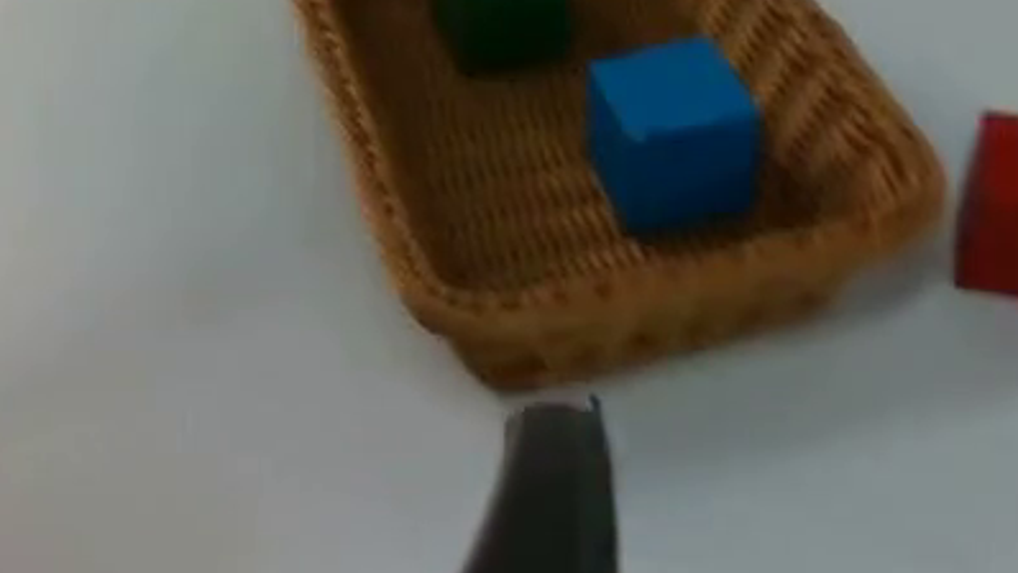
Q: If a label said the wicker basket at pixel (510, 259) is longer than the blue cube at pixel (676, 134), would the label be inaccurate?
A: No.
Q: Suppose you set the blue cube at pixel (676, 134) and the wicker basket at pixel (510, 259) one over the other. Which one could fully conceal the other beneath it, the wicker basket at pixel (510, 259) or the blue cube at pixel (676, 134)?
A: The wicker basket.
